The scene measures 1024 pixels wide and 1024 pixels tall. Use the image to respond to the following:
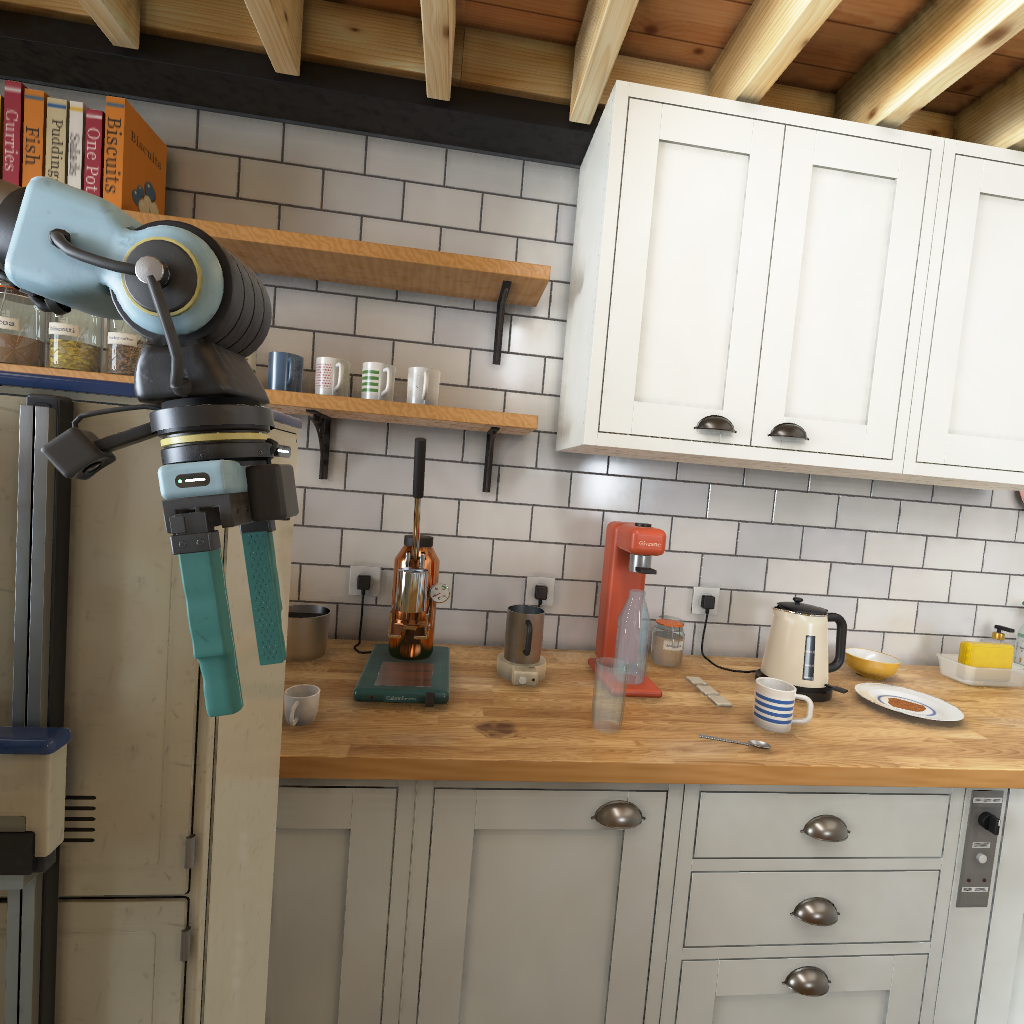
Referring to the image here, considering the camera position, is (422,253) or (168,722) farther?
(422,253)

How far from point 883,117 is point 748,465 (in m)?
0.837

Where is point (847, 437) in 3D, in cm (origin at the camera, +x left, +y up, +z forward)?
(-80.4, 17.9, 125.6)

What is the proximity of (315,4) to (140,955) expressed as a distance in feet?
5.796

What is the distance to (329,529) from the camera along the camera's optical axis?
1.457 metres

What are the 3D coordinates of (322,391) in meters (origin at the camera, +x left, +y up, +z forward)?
(0.455, 0.289, 1.259)

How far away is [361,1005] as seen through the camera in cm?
94.7

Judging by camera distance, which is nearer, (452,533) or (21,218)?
(21,218)

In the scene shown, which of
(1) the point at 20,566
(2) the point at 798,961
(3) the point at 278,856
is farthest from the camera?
(2) the point at 798,961

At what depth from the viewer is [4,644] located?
0.500 m

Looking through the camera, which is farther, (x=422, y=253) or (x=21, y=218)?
(x=422, y=253)

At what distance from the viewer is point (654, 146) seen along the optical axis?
115.6 cm

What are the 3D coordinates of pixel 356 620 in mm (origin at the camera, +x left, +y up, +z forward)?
(440, -307, 1483)

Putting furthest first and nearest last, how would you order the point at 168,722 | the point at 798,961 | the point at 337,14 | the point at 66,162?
the point at 337,14 → the point at 66,162 → the point at 798,961 → the point at 168,722

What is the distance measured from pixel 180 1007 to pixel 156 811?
215 millimetres

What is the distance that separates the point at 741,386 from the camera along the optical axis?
1217 mm

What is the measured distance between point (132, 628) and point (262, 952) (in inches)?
23.02

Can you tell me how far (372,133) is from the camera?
1407 millimetres

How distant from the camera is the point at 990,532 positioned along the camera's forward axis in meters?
1.691

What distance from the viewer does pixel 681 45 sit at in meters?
1.261

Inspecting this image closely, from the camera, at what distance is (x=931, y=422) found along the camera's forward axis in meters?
1.278

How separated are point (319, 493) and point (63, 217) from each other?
119.1 cm

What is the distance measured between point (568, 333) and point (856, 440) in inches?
30.28
